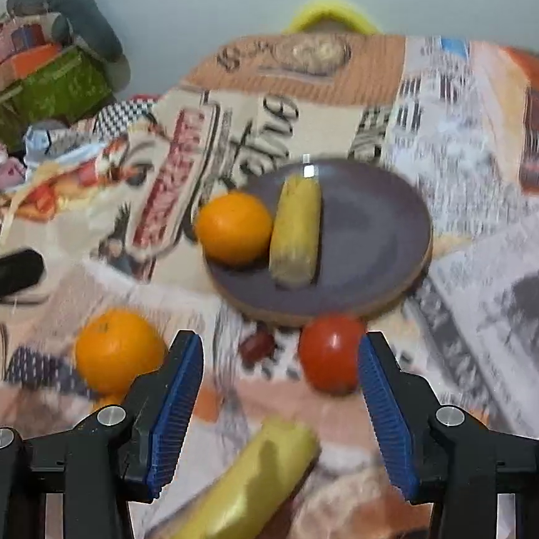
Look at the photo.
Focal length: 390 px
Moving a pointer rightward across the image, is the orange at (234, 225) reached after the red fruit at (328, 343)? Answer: no
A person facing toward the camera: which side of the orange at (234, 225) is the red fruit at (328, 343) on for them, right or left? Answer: left
